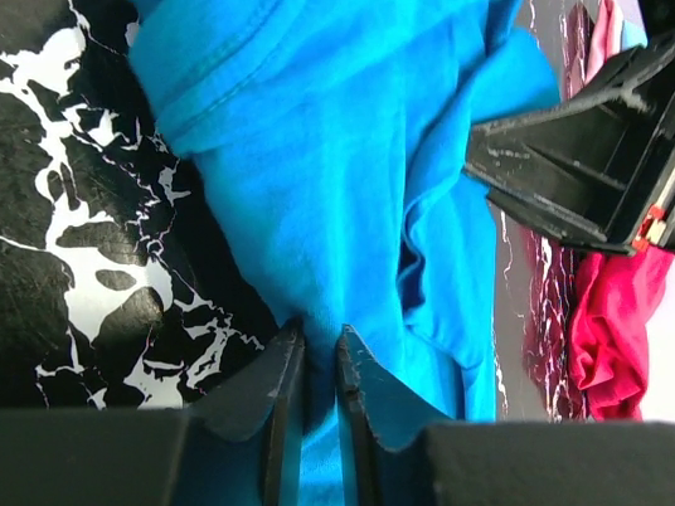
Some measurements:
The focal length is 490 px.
Q: Tell me the distance from the viewpoint to the spot at pixel (659,176). I need it in cm. Just the number.
A: 20.4
Q: Tell me the distance from the viewpoint to the spot at pixel (529,108). I need it in cm. Just the number.
A: 22.4
Q: Tell me the distance from the viewpoint to the spot at pixel (348,390). I need it in cm. Just the number.
A: 10.3
